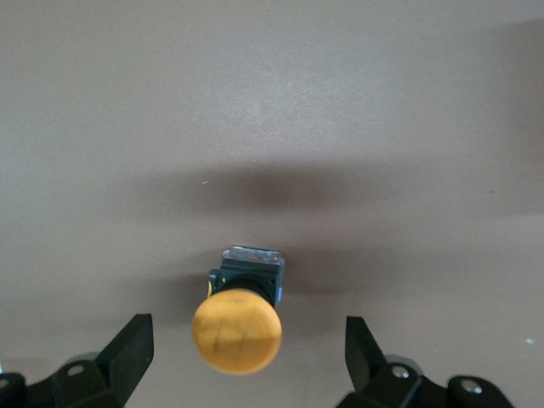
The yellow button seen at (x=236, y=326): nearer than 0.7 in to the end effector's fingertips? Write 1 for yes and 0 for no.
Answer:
0
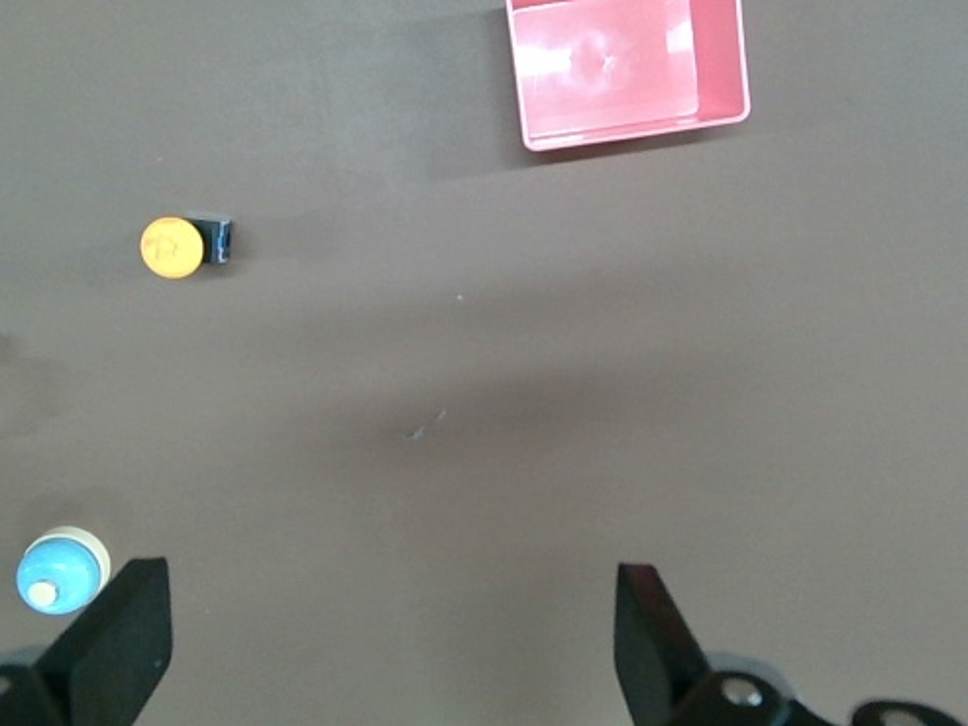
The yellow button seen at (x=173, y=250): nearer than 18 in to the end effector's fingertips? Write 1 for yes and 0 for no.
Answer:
1
